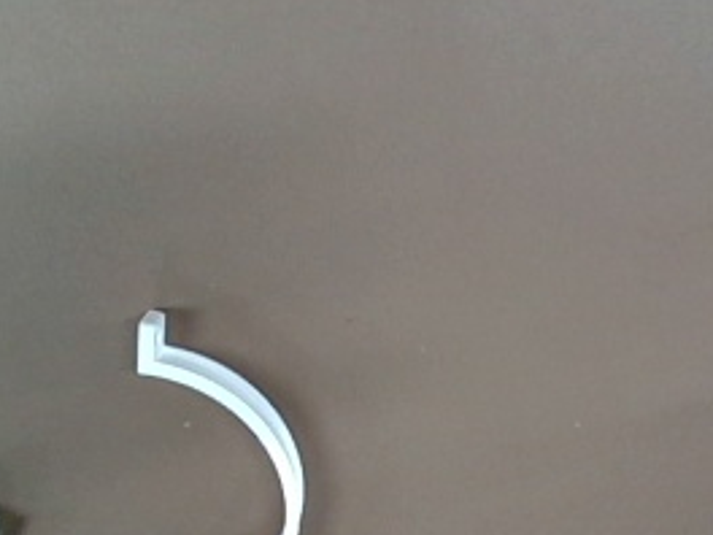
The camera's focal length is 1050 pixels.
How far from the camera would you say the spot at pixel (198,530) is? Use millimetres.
549 mm
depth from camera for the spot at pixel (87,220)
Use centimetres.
50.7 cm
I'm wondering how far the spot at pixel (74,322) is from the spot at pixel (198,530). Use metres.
0.126 m
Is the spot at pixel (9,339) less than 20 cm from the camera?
nope
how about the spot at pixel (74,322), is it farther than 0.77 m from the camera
nope
